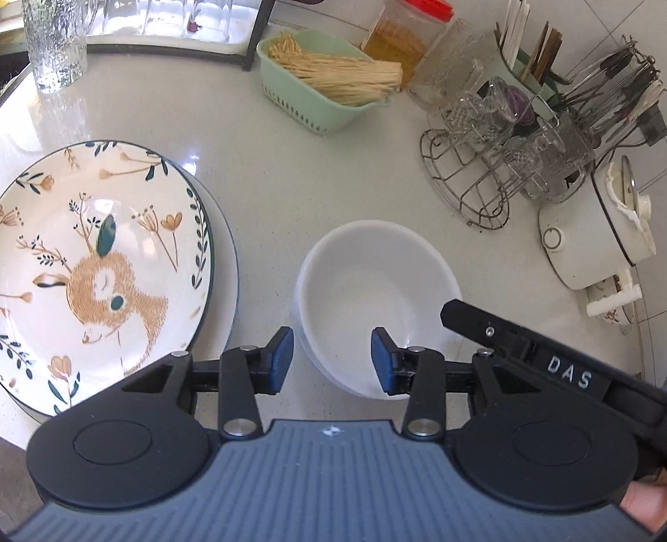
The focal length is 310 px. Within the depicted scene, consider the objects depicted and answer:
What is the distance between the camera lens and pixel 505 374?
0.081 meters

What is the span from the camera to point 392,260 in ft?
0.682

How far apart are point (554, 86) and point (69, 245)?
2.309 ft

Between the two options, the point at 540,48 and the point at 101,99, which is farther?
the point at 540,48

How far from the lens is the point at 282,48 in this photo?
10.88 inches

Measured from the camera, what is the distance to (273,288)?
0.233m

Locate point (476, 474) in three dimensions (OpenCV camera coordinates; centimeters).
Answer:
(2.6, 3.9, 4.3)

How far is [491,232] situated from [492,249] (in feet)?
0.086

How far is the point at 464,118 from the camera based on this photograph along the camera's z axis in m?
0.323

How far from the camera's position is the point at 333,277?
202 millimetres

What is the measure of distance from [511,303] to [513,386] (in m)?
0.310

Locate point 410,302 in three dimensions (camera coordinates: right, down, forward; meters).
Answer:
(0.055, 0.029, 0.216)

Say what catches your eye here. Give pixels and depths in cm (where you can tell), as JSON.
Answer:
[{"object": "white cooker", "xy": [596, 234], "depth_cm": 33.4}, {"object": "wire glass rack", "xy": [500, 159]}, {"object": "deer-patterned plate", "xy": [100, 259], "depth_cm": 16.1}, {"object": "white bowl", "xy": [375, 288], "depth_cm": 21.5}, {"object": "textured glass", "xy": [54, 42]}]

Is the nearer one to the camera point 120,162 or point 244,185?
point 120,162

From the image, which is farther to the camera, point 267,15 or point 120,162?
point 267,15

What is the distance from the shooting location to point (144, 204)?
0.185 m

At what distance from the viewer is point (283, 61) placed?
274 mm

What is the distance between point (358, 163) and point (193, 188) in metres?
0.192
